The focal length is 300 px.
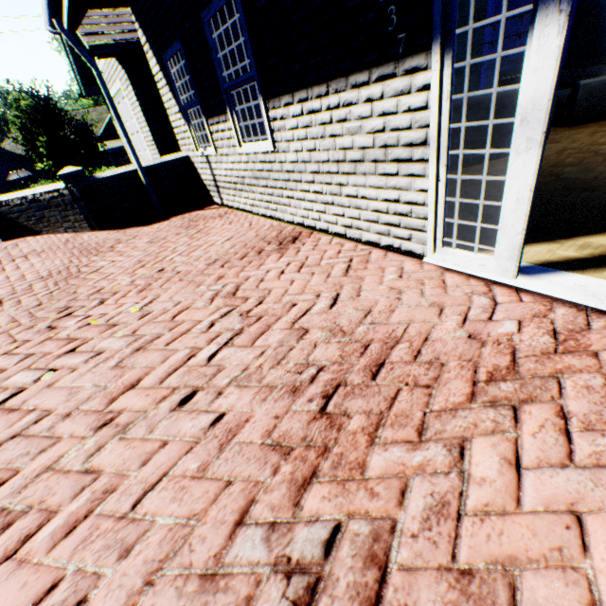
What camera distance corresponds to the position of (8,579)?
1.25m

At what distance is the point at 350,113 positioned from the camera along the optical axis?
2727mm

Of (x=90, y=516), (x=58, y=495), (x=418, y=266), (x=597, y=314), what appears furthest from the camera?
(x=418, y=266)

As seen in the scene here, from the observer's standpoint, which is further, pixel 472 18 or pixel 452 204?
pixel 472 18

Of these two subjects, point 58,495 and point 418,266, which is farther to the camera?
point 418,266

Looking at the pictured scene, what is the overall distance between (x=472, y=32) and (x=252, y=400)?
13.5 metres

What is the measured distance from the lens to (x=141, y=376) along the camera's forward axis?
2188mm

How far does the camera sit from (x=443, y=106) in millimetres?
2117

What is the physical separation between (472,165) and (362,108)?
3.51m

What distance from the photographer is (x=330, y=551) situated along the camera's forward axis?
1.15m

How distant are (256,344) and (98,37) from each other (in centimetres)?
924

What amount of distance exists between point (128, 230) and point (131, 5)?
401 cm

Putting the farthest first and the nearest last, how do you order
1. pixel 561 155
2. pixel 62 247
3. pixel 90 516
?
pixel 62 247, pixel 561 155, pixel 90 516

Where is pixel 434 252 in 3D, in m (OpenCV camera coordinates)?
(1.17, -0.45, 2.70)

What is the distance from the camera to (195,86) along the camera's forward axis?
15.9 ft

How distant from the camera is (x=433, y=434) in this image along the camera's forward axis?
1.47m

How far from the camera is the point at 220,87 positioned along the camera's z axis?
170 inches

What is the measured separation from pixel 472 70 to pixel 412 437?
520 inches

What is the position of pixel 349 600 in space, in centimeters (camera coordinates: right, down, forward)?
(16, 101, 103)

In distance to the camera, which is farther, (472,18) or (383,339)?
(472,18)

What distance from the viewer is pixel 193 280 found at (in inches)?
135

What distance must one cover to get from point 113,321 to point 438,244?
3.13 metres

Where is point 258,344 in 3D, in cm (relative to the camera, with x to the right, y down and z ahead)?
(-34, 31, 228)
